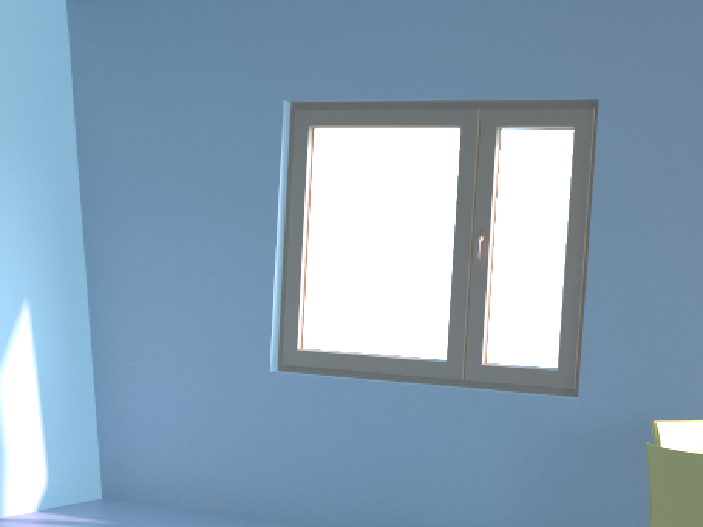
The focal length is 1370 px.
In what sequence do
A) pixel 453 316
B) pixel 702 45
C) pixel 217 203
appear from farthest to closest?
pixel 217 203 → pixel 453 316 → pixel 702 45

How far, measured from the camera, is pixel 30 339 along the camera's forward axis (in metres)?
6.40

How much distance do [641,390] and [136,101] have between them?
2819 millimetres

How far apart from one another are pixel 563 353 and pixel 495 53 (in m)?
1.33

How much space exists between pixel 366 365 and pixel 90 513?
148cm

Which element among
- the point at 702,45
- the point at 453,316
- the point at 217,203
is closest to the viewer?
the point at 702,45

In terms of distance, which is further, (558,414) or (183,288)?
(183,288)

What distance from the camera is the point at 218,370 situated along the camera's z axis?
6554mm

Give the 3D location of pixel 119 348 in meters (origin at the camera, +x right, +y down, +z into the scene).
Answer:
(-1.15, 0.42, 6.78)

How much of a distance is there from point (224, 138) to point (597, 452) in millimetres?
2289

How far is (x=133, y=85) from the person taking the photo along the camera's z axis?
679cm

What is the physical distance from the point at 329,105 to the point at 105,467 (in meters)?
2.11

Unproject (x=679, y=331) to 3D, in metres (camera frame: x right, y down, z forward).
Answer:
(1.35, 0.28, 5.70)

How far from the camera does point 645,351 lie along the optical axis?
5.75 metres

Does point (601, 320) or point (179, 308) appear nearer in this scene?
point (601, 320)

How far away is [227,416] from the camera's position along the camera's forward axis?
21.4 ft

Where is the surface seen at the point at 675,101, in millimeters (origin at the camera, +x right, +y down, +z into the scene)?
(1326, -657, 5742)

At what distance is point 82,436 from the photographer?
6.70m

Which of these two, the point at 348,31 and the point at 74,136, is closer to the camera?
the point at 348,31

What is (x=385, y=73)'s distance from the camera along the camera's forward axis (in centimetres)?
626

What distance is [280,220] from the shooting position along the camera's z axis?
255 inches

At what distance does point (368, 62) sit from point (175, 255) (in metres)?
1.32

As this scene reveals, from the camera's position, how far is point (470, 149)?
614 cm
